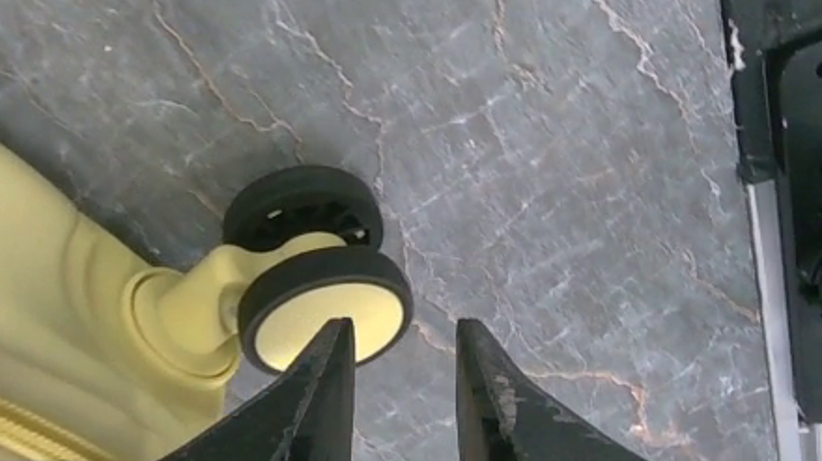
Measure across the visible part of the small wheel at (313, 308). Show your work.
True size: about 5.3 cm
Endpoints: (237, 316), (412, 300)
Size in the image = sqrt((412 - 237)^2 + (316 - 300)^2) = 176 px
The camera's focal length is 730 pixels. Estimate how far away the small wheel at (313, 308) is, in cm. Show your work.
Depth = focal length * true size / size in the image = 730 * 5.3 / 176 = 22.0 cm
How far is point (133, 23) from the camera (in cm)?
21.7
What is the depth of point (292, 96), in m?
0.235
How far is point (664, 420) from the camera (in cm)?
34.8
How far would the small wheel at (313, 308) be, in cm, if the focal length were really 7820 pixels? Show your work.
Depth = focal length * true size / size in the image = 7820 * 5.3 / 176 = 235.5 cm
